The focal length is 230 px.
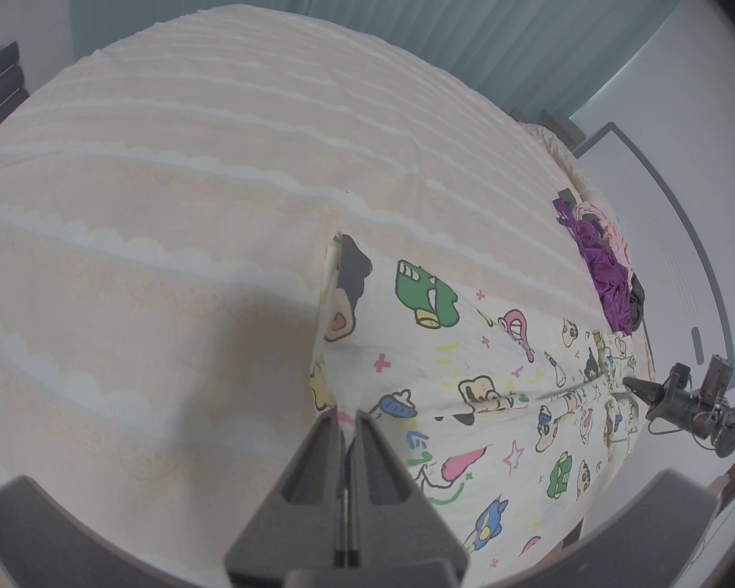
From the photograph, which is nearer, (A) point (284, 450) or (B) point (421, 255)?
(A) point (284, 450)

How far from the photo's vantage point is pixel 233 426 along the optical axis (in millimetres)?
83

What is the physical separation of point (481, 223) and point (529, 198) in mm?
253

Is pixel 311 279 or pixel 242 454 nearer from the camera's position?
pixel 242 454

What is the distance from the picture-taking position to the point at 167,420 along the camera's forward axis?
71 mm

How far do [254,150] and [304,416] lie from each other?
18.5 cm

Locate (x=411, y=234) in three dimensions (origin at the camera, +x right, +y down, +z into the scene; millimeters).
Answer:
(35, -46, 179)

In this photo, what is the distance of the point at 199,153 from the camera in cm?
12.8

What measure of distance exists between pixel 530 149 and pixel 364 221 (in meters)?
0.92

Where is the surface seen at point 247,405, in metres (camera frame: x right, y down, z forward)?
(-0.053, 0.050, 0.089)

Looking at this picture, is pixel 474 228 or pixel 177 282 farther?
pixel 474 228

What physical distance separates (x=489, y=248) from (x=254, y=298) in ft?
0.73

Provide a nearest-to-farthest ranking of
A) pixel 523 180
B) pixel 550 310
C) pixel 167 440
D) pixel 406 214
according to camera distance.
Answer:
pixel 167 440 < pixel 406 214 < pixel 550 310 < pixel 523 180

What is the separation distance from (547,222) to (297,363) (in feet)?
1.60

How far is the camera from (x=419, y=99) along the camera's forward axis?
360 millimetres

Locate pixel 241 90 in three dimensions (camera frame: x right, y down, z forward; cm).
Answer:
(-12.9, -22.0, 17.7)

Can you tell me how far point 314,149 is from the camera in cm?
17.5

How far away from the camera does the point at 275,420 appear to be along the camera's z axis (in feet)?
0.30

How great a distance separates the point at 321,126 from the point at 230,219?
14.6cm

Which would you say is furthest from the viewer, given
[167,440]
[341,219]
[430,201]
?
[430,201]

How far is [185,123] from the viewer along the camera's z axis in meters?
0.13

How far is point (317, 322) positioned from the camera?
11.8cm

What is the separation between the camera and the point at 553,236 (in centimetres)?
35.8
